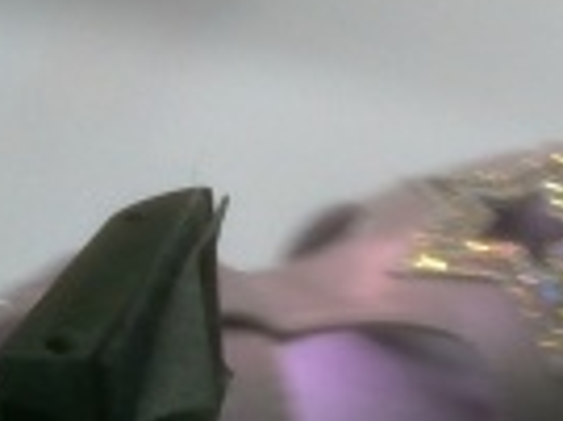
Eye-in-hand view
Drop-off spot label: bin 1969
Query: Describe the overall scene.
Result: A dark, angular gripper part fills the lower left, close to a blurry pinkish object with a purple area. Shiny gold decoration shows on the right, and the background is a plain, pale grey surface.
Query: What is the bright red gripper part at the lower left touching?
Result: That part is dark, nearly black, not bright red.
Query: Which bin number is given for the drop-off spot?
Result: Bin 1969
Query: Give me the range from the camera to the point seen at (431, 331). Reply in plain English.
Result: 14.6 centimetres or so.
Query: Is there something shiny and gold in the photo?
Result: Yes, on the right side.
